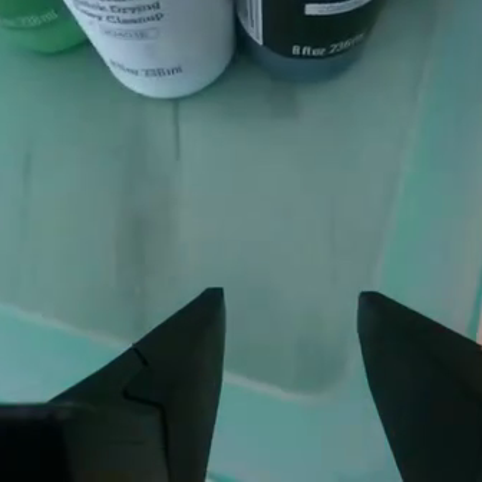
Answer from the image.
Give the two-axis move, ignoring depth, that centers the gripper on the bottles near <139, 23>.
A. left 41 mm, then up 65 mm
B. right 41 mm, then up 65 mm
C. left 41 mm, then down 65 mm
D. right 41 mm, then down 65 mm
A
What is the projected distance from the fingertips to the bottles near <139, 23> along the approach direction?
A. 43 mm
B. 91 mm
A
